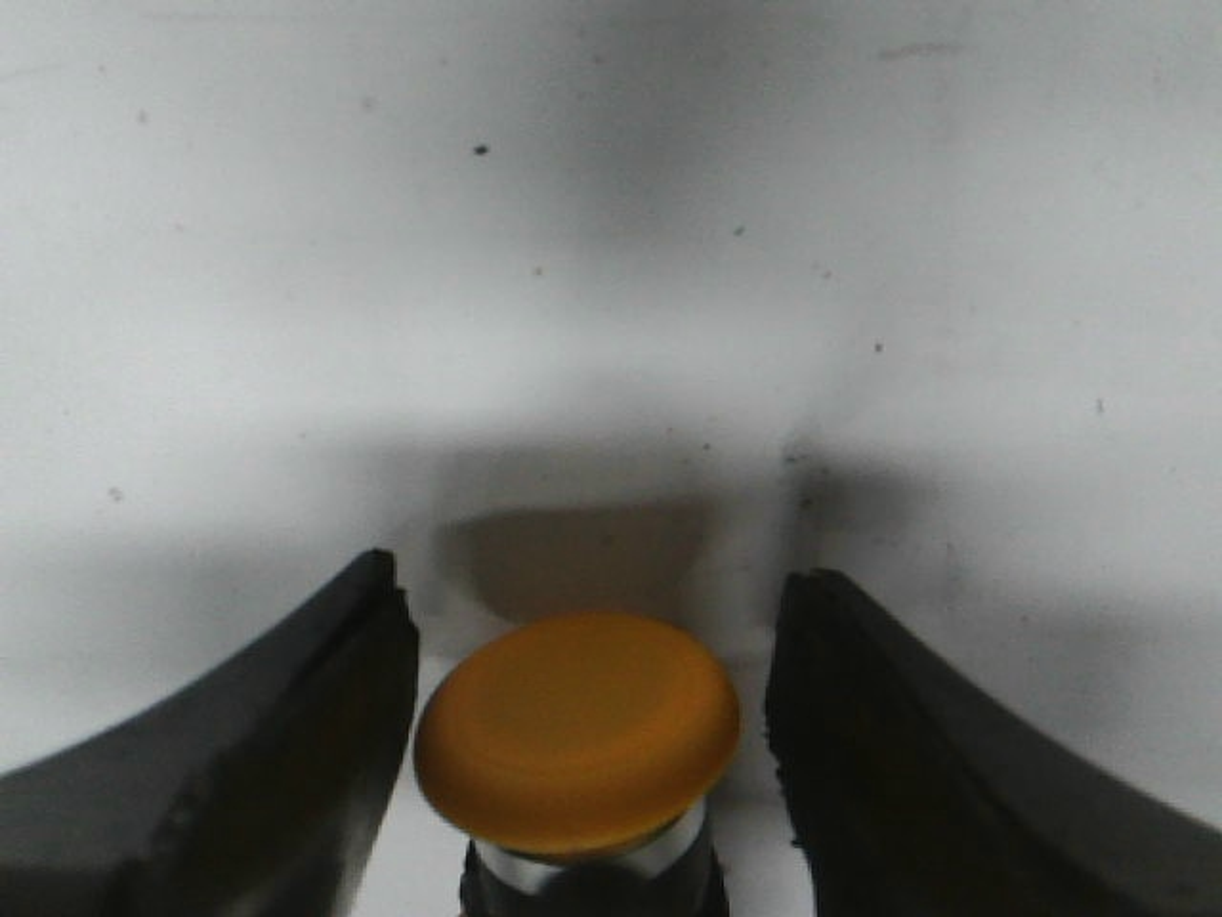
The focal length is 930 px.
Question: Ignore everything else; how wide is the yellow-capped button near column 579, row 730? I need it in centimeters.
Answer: 3.7 cm.

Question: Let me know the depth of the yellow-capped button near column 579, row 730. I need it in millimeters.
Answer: 103 mm.

